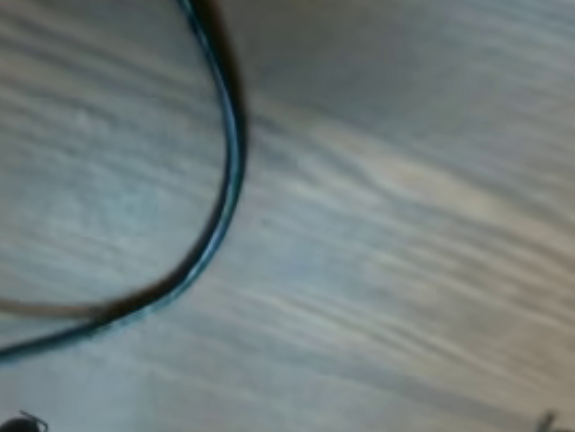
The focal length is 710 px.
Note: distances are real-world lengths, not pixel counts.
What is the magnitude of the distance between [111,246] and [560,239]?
0.118 metres

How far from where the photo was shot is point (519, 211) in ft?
0.582

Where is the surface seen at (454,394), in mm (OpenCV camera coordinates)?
(52, 55, 219)

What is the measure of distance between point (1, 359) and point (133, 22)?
12.1cm

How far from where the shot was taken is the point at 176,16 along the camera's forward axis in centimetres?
15.2

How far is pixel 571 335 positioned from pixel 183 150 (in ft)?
0.401

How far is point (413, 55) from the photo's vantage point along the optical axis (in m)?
0.154

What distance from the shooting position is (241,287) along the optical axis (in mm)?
196

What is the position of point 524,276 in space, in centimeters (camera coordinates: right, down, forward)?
(6.4, 1.6, 19.0)

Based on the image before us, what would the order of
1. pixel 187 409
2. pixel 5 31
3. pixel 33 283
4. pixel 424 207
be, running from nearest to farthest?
1. pixel 5 31
2. pixel 424 207
3. pixel 33 283
4. pixel 187 409

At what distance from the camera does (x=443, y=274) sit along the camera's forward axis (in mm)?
190

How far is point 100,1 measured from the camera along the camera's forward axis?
0.495 feet

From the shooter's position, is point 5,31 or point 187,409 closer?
point 5,31

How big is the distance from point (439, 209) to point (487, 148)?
0.020 m

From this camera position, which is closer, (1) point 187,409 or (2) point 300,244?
(2) point 300,244

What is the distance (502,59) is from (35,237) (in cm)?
12.6

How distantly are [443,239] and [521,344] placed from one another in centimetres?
4.7

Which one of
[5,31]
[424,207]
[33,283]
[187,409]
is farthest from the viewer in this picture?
[187,409]

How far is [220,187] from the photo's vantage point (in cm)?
17.7

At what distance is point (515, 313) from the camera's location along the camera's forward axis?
0.198 m

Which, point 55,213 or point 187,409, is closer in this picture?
point 55,213

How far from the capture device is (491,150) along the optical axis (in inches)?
6.59

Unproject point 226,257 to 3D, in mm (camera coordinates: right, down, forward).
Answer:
(-16, 11, 190)
